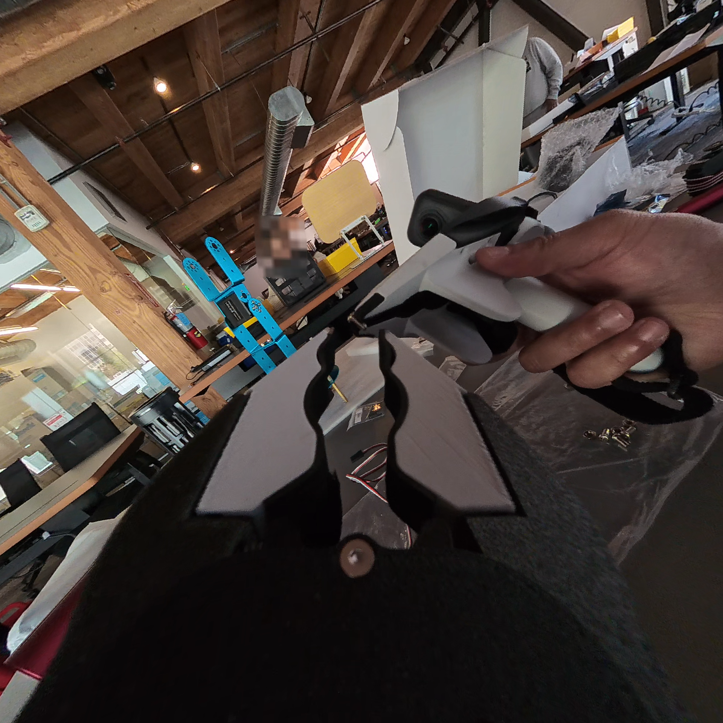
The distance from the camera to the spot at (x=569, y=57) is 14.5 feet.
Looking at the spot at (x=406, y=387) and the spot at (x=666, y=452), the one further back is the spot at (x=666, y=452).
In camera coordinates, the spot at (x=20, y=102) has a depth of 6.7 feet.
